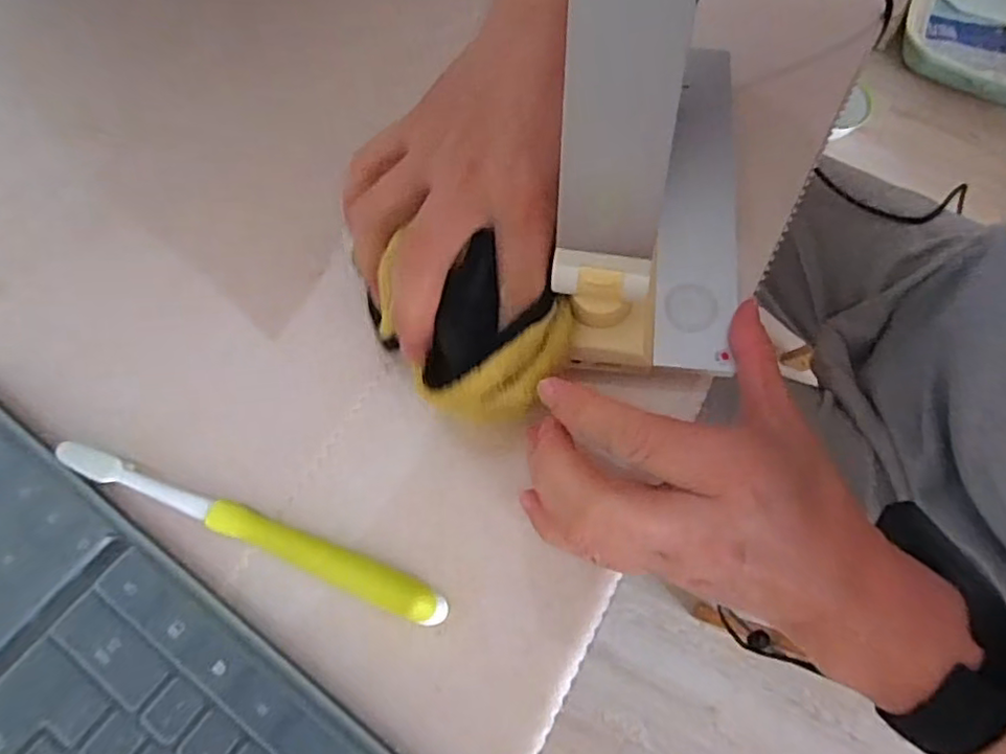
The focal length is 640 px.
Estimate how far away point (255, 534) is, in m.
0.270
